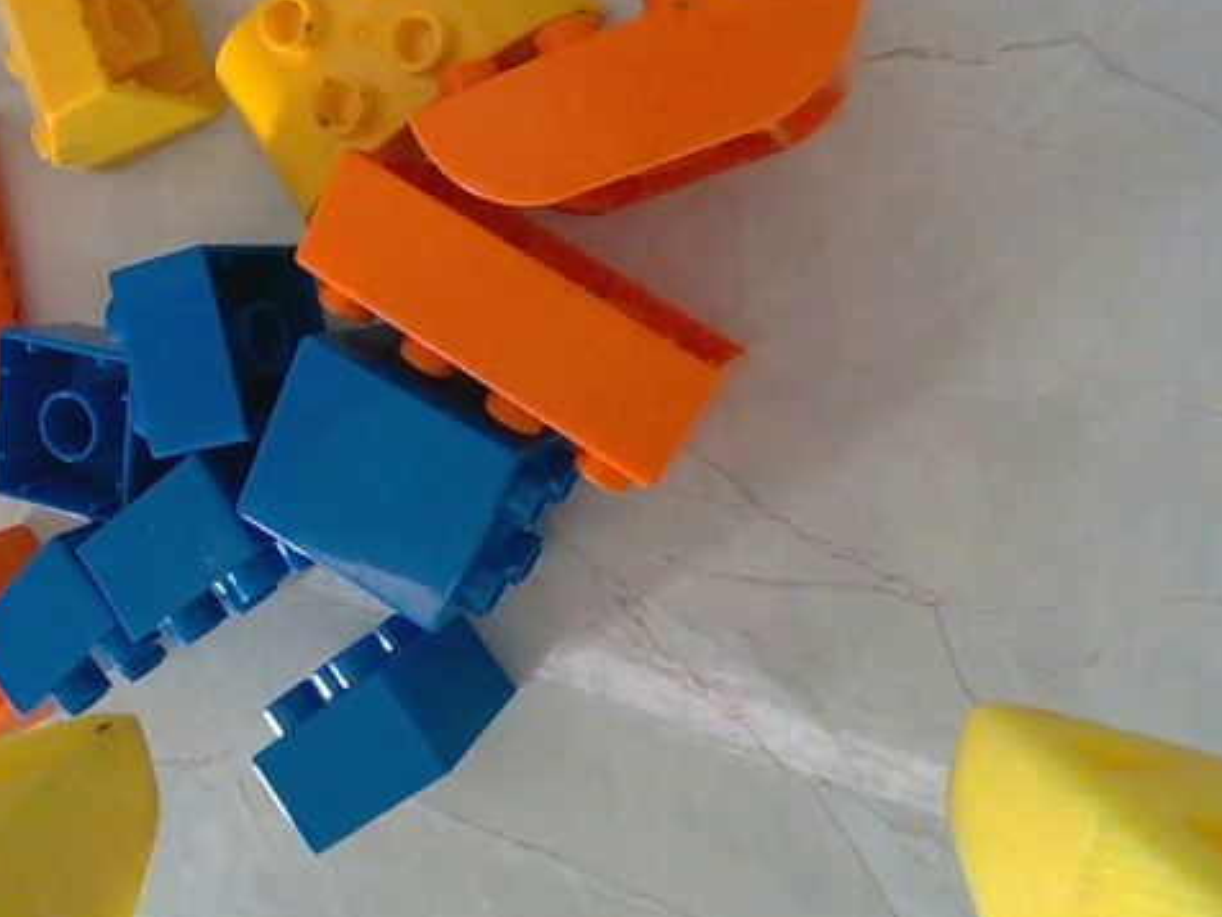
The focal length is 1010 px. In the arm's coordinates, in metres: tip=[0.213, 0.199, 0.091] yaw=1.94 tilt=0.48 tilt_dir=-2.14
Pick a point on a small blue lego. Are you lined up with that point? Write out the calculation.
Small blue lego: pixel (399, 707)
Spot straight below the gripper: (688, 554)
Gap right in the picture ≈ -0.040 m
Gap up in the picture ≈ -0.019 m
Picture right, in the arm's axes = (cos(yaw), sin(yaw)) = (cos(1.94), sin(1.94)) = (-0.361, 0.933)
Picture up, in the arm's axes = (-sin(yaw), cos(yaw)) = (-0.933, -0.361)
Move = gap right × picture right + gap up × picture up = -0.040 × (-0.361, 0.933) + (-0.019) × (-0.933, -0.361) = (0.032, -0.030) m
New position = tip + move = (0.213, 0.199) + (0.032, -0.030) = (0.245, 0.169) m
Length of the move = √(0.032² + (-0.030)²) = 0.044 m
Lined up (within 0.02 m)? 0.044 ≥ 0.02, so no
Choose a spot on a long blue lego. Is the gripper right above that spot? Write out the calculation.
Long blue lego: pixel (211, 322)
Spot straight below the gripper: (688, 554)
Gap right in the picture ≈ -0.069 m
Gap up in the picture ≈ 0.041 m
Picture right, in the arm's axes = (cos(yaw), sin(yaw)) = (cos(1.94), sin(1.94)) = (-0.361, 0.933)
Picture up, in the arm's axes = (-sin(yaw), cos(yaw)) = (-0.933, -0.361)
Move = gap right × picture right + gap up × picture up = -0.069 × (-0.361, 0.933) + 0.041 × (-0.933, -0.361) = (-0.013, -0.079) m
New position = tip + move = (0.213, 0.199) + (-0.013, -0.079) = (0.200, 0.120) m
Length of the move = √((-0.013)² + (-0.079)²) = 0.080 m
Lined up (within 0.02 m)? 0.080 ≥ 0.02, so no
